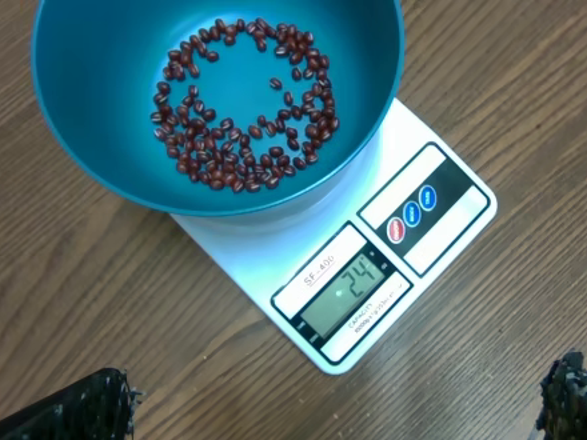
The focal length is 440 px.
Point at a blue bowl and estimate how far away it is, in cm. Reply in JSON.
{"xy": [104, 42], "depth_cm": 22.9}
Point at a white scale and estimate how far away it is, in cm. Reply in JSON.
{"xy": [364, 239], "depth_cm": 26.2}
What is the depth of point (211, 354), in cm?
26.8
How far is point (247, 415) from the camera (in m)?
0.262
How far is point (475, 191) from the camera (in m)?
0.272
